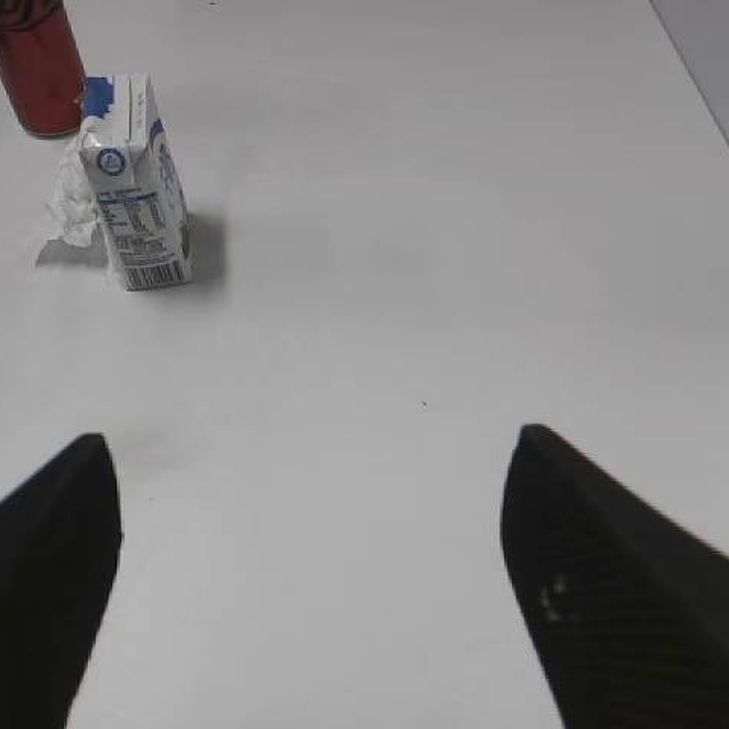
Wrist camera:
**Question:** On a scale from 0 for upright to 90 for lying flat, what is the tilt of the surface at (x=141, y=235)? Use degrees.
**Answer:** about 2 degrees

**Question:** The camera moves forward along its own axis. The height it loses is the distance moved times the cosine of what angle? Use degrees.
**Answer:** about 35 degrees

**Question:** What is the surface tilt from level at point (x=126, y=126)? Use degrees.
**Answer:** about 8 degrees

